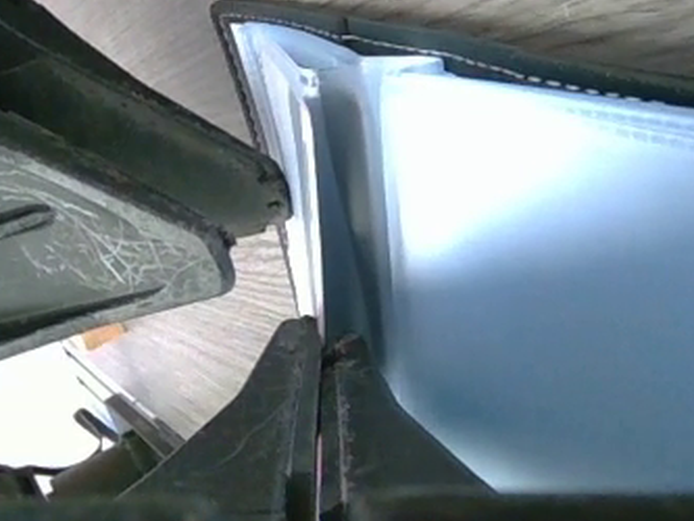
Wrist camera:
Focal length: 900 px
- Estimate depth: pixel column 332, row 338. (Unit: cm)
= 14.9
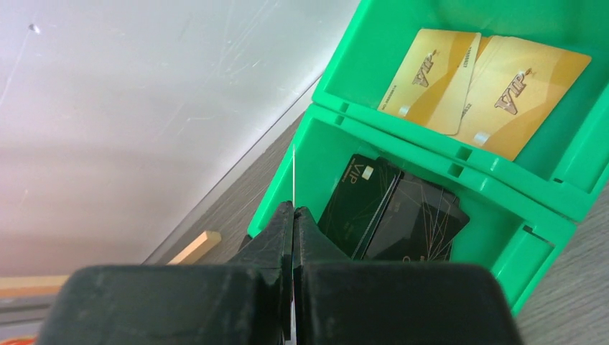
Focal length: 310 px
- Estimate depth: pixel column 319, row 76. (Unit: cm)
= 37.5
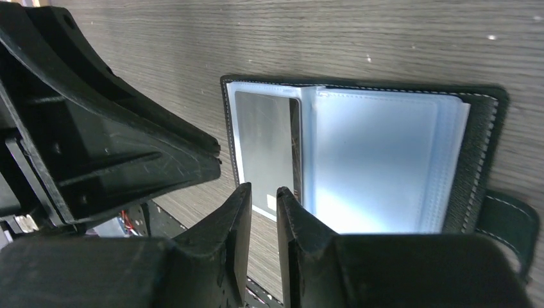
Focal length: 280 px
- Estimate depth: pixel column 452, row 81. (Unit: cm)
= 10.9
